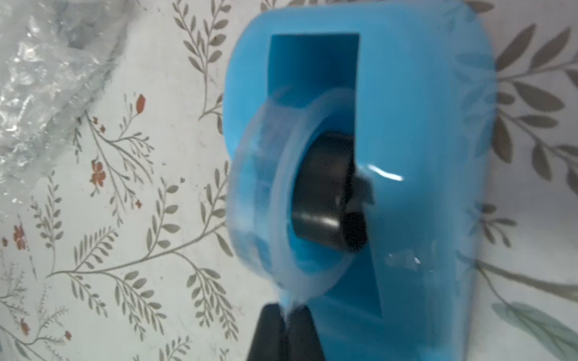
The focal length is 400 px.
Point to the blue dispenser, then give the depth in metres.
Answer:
[416, 188], 0.074 metres

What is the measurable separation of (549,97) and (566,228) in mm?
30

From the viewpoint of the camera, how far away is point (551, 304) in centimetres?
10.6

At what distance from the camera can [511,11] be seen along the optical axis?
0.302 feet

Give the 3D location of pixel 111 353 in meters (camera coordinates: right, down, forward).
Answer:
(-0.096, 0.084, 0.231)

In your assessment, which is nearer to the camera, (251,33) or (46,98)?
(251,33)

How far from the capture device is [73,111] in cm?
17.9

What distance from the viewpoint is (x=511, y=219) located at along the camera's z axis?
0.10 metres

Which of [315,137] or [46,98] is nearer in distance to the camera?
[315,137]

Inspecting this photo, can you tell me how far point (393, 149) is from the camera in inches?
2.87

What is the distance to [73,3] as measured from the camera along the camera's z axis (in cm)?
14.1

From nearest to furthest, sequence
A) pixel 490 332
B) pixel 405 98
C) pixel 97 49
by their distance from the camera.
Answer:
pixel 405 98, pixel 490 332, pixel 97 49

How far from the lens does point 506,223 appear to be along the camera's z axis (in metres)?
0.11

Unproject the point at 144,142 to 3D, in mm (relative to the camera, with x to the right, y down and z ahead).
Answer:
(-66, -17, 179)

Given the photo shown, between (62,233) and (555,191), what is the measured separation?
24.1cm

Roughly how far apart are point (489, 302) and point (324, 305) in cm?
4.5

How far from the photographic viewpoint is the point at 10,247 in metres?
0.28

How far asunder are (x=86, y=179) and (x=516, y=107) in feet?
0.66
